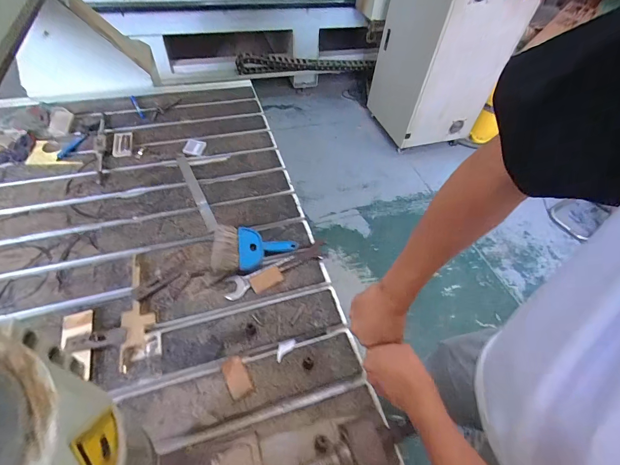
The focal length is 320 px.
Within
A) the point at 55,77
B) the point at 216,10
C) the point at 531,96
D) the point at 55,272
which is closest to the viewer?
the point at 531,96

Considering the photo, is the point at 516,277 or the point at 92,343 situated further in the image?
the point at 516,277

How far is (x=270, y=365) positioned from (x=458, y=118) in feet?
7.321

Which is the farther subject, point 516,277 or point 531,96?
point 516,277

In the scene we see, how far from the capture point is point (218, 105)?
3.612 ft

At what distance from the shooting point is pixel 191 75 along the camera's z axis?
2.033m

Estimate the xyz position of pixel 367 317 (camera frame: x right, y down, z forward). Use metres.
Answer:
(0.088, 0.131, 0.489)

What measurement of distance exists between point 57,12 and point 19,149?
425mm

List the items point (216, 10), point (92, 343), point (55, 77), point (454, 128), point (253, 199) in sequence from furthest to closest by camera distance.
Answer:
point (454, 128) → point (216, 10) → point (55, 77) → point (253, 199) → point (92, 343)

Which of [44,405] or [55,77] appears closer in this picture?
[44,405]

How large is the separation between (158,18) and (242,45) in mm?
533

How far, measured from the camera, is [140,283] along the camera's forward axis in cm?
66.1

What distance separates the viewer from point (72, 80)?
1086 mm

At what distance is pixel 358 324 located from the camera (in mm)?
497

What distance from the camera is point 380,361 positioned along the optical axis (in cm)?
48.6

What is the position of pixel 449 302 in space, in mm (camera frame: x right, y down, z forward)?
(701, 351, 1589)

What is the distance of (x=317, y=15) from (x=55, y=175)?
1.920 m

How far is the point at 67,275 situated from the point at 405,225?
65.56 inches

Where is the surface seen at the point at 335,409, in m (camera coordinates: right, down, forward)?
(0.044, 0.305, 0.543)

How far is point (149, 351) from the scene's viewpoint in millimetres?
582

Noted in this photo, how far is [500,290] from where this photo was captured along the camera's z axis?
5.359 ft

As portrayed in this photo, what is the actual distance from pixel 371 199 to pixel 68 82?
1.631 metres

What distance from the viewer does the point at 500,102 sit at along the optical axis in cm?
30.0
